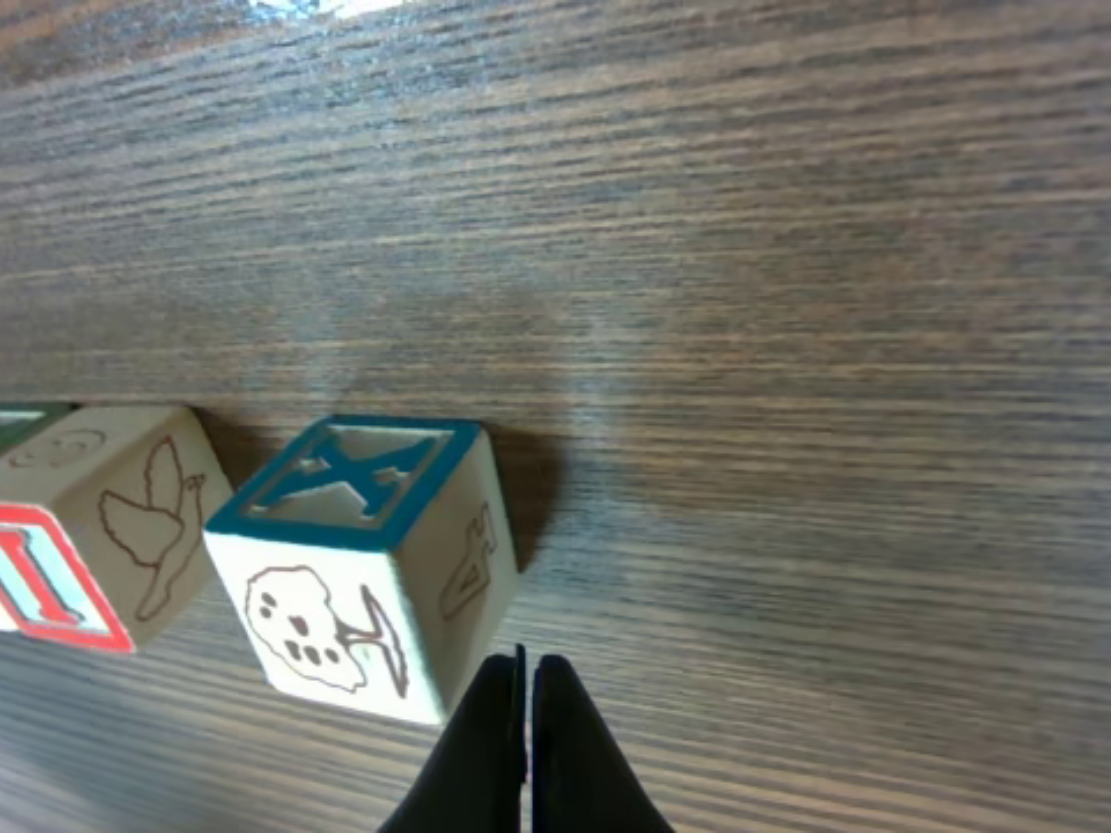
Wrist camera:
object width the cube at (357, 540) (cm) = 4
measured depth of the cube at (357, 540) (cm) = 9
